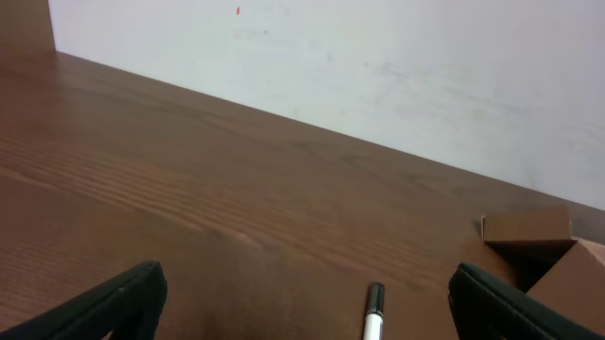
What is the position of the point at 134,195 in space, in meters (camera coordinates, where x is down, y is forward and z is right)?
(0.029, 0.344, -0.192)

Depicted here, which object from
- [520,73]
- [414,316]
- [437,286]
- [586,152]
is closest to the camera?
[414,316]

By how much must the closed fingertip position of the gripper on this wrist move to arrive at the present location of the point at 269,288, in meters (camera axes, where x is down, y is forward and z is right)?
(0.077, 0.192, -0.032)

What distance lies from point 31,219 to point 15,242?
28 millimetres

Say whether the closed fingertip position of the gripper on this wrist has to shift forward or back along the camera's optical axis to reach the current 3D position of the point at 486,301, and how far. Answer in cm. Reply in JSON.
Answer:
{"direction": "back", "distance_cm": 1.9}

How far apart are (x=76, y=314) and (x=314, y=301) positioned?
250mm

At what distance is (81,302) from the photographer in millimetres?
67

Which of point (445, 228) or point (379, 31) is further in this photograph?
point (379, 31)

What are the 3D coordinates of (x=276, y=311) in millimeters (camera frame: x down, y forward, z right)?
(124, 270, -25)

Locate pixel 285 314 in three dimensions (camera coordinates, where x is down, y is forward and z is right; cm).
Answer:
(12.7, 27.0, -1.8)

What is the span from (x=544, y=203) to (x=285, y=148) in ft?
1.688

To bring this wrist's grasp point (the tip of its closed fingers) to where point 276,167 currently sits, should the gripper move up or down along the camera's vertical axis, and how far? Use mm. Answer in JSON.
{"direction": "up", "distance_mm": 38}

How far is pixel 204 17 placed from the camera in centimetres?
55.9

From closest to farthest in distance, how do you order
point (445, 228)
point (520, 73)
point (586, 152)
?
point (445, 228), point (520, 73), point (586, 152)

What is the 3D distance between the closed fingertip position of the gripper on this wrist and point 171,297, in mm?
209

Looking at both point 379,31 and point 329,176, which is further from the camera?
point 379,31

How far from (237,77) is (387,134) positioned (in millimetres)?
317

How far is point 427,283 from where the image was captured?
0.342 metres

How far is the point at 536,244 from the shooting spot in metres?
0.352

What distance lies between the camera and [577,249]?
0.980 feet

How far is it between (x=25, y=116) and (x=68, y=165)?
13.7 cm

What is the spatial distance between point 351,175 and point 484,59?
30.6cm

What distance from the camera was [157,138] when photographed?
17.80 inches

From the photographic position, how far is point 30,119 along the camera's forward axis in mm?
415

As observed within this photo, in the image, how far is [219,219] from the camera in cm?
34.7

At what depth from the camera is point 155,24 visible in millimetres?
578

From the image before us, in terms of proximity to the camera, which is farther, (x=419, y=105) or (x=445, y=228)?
(x=419, y=105)
